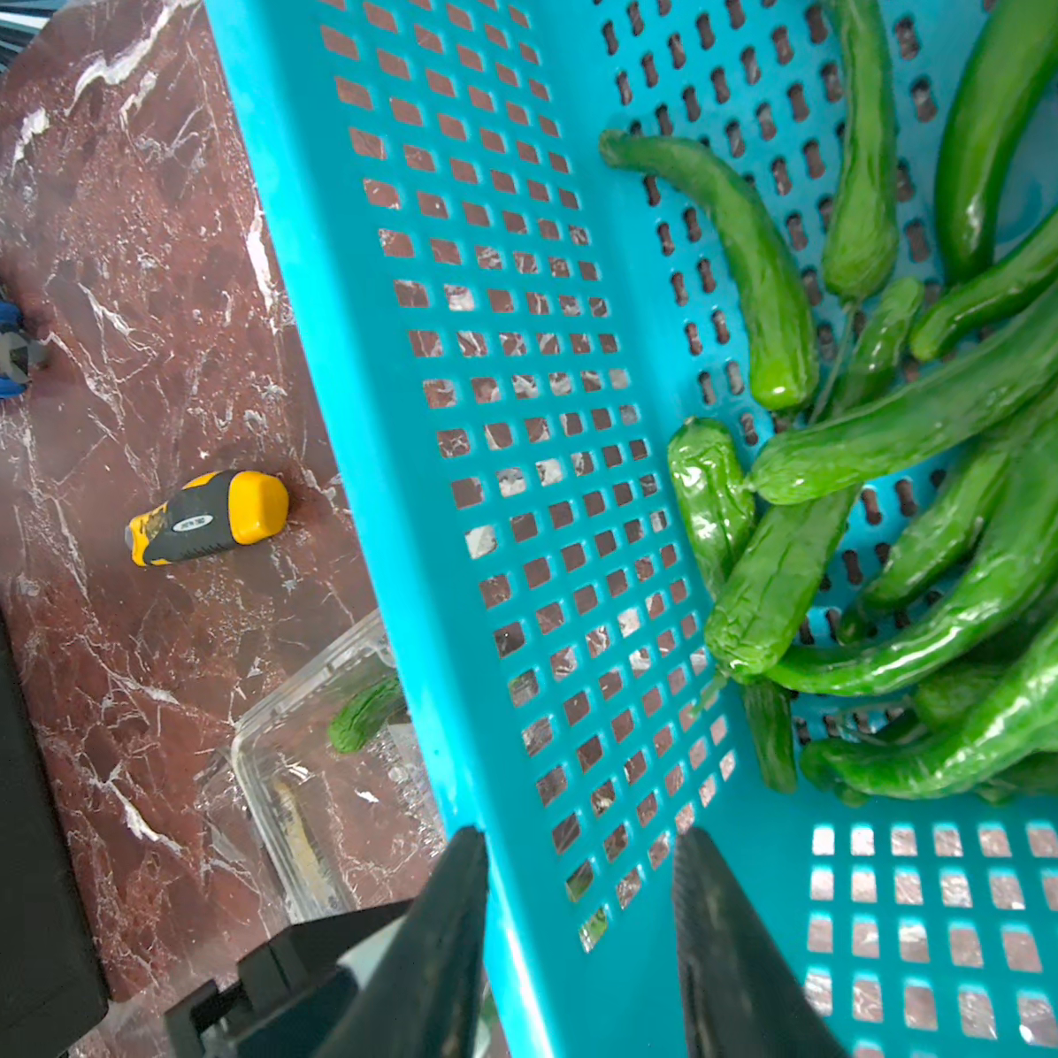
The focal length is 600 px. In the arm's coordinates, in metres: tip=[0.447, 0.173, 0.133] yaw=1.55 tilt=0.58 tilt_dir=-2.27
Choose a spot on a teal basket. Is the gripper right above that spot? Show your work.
Teal basket: at (517, 300)
Where the gripper would land: (709, 687)
Offset right in the picture ≈ -0.050 m
Offset up in the picture ≈ 0.097 m
Picture right, in the arm's axes = (cos(yaw), sin(yaw)) = (cos(1.55), sin(1.55)) = (0.021, 1.000)
Picture up, in the arm's axes = (-sin(yaw), cos(yaw)) = (-1.000, 0.021)
Move = offset right × picture right + offset up × picture up = -0.050 × (0.021, 1.000) + 0.097 × (-1.000, 0.021) = (-0.098, -0.048) m
New position = tip + move = (0.447, 0.173) + (-0.098, -0.048) = (0.349, 0.125) m
Distance to move = √((-0.098)² + (-0.048)²) = 0.109 m
Lined up (within 0.02 m)? 0.109 ≥ 0.02, so no
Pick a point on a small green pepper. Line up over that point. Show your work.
Small green pepper: at (764, 267)
Where the gripper would land: (709, 687)
Offset right in the picture ≈ 0.008 m
Offset up in the picture ≈ 0.106 m
Picture right, in the arm's axes = (cos(yaw), sin(yaw)) = (cos(1.55), sin(1.55)) = (0.021, 1.000)
Picture up, in the arm's axes = (-sin(yaw), cos(yaw)) = (-1.000, 0.021)
Move = offset right × picture right + offset up × picture up = 0.008 × (0.021, 1.000) + 0.106 × (-1.000, 0.021) = (-0.106, 0.010) m
New position = tip + move = (0.447, 0.173) + (-0.106, 0.010) = (0.341, 0.183) m
Distance to move = √((-0.106)² + 0.010²) = 0.106 m
Lined up to begin with (within 0.02 m)? 0.106 ≥ 0.02, so no
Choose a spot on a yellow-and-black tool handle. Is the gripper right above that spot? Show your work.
Yellow-and-black tool handle: at (228, 510)
Where the gripper would land: (709, 687)
Offset right in the picture ≈ -0.240 m
Offset up in the picture ≈ 0.032 m
Picture right, in the arm's axes = (cos(yaw), sin(yaw)) = (cos(1.55), sin(1.55)) = (0.021, 1.000)
Picture up, in the arm's axes = (-sin(yaw), cos(yaw)) = (-1.000, 0.021)
Move = offset right × picture right + offset up × picture up = -0.240 × (0.021, 1.000) + 0.032 × (-1.000, 0.021) = (-0.037, -0.239) m
New position = tip + move = (0.447, 0.173) + (-0.037, -0.239) = (0.410, -0.066) m
Distance to move = √((-0.037)² + (-0.239)²) = 0.242 m
Lined up (within 0.02 m)? 0.242 ≥ 0.02, so no
